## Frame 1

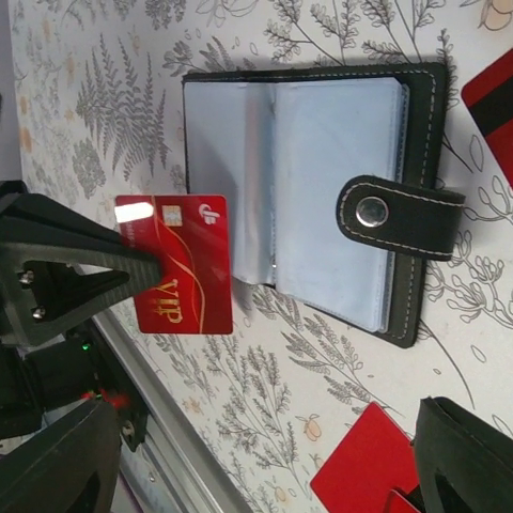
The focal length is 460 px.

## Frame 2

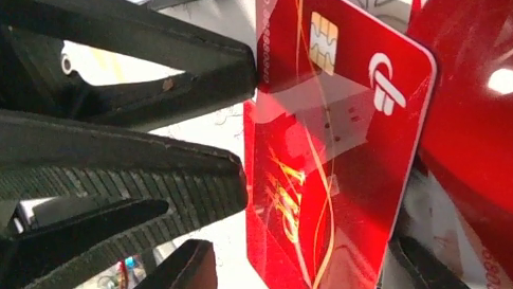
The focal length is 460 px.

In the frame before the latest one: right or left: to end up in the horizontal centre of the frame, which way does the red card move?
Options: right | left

right

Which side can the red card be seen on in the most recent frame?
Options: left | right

right

